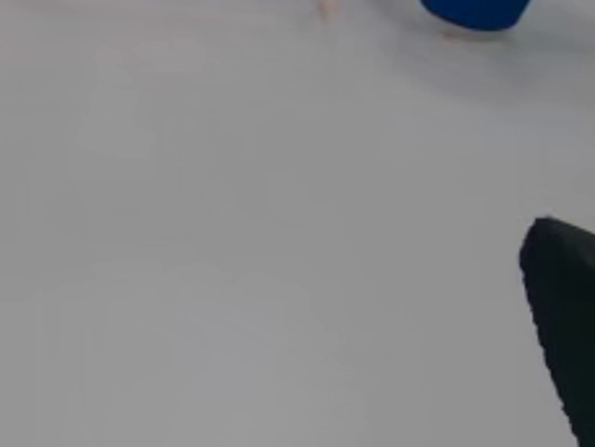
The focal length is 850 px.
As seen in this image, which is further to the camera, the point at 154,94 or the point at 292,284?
the point at 154,94

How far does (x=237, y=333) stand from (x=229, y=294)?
1.9 centimetres

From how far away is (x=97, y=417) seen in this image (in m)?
0.260

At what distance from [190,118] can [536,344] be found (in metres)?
0.180

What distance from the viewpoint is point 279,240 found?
0.347 metres

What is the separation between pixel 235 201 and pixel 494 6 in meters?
0.227

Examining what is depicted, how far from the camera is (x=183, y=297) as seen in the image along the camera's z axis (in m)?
0.310

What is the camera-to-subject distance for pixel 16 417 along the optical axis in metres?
0.252

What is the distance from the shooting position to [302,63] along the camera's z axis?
0.461 m

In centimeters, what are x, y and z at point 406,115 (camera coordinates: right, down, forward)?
(5.1, -5.3, 44.3)

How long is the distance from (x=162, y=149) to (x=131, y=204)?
1.66 inches

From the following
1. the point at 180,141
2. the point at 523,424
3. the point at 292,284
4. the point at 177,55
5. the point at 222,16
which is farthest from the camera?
the point at 222,16

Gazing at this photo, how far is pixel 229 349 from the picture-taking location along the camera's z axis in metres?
0.295

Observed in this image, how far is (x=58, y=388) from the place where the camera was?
0.866 feet

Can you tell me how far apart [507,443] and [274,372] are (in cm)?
8.0

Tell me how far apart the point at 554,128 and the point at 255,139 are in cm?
16.1

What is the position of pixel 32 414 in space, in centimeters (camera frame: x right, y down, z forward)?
(-8.4, 6.0, 25.4)

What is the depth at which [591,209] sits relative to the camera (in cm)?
41.3

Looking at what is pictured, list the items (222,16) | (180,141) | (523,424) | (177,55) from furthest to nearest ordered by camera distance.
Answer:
1. (222,16)
2. (177,55)
3. (180,141)
4. (523,424)

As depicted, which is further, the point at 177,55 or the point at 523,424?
the point at 177,55

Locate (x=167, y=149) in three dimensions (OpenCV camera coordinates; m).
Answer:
(-0.059, -0.033, 0.377)

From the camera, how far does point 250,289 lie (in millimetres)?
321

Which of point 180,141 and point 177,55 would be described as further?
point 177,55
